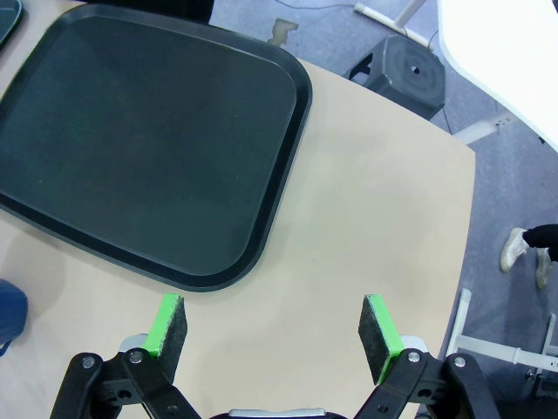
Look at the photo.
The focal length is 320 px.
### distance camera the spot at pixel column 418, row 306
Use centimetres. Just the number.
32.9

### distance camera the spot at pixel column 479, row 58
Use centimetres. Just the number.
40.5

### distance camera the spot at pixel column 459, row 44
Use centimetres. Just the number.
39.6

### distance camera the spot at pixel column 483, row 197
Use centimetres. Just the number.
136.6

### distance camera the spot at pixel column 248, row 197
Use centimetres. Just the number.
29.9

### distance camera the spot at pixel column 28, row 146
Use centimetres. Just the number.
25.4

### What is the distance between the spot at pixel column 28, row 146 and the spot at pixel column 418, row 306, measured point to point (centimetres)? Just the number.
47.2

